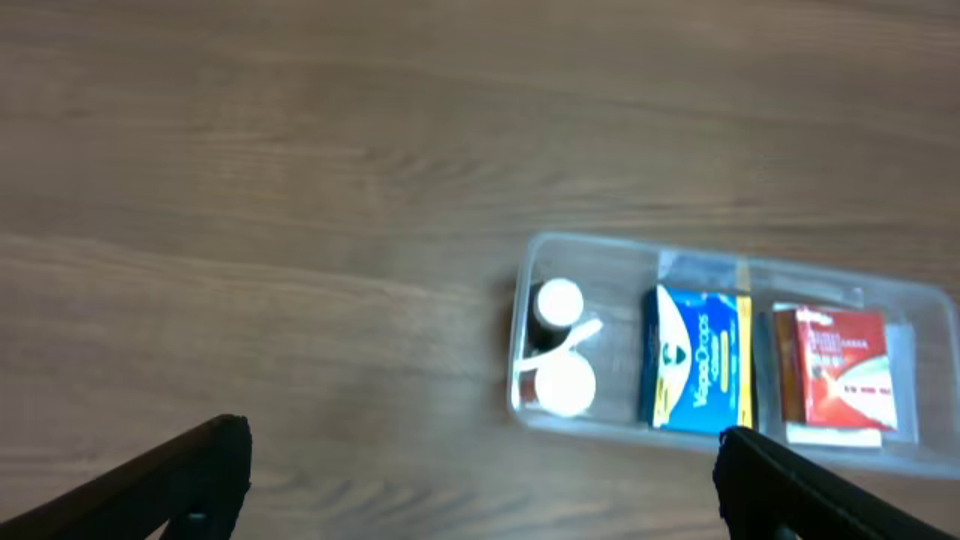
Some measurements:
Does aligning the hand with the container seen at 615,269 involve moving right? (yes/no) yes
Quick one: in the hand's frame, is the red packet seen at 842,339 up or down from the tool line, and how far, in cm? Move 13.2 centimeters down.
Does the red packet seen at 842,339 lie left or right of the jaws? Right.
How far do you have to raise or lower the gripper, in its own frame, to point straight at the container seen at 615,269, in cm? The gripper should go 9.6 centimeters down.
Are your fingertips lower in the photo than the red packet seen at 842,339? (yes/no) Yes.
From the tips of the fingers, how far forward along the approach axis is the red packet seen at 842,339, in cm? Looks like 23.0 centimeters.
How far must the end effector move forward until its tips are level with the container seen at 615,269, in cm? I'd say 27.5 centimeters.
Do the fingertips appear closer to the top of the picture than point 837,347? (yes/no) No.
